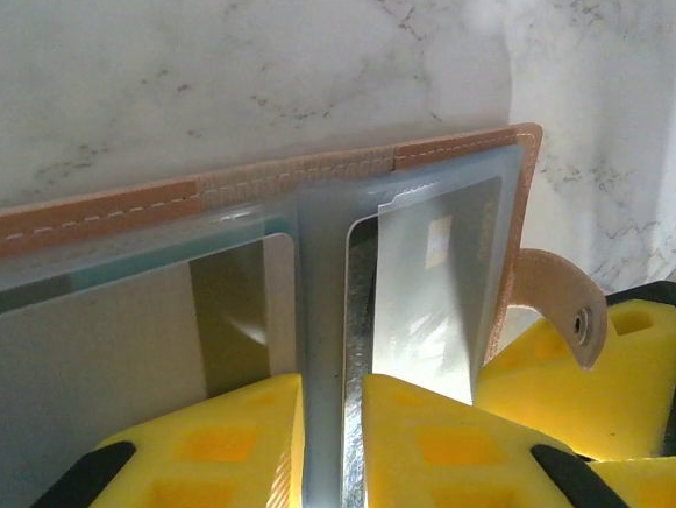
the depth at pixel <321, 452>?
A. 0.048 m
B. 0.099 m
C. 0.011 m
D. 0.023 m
B

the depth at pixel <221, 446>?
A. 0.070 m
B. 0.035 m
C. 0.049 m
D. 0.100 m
A

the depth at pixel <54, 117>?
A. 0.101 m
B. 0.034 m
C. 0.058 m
C

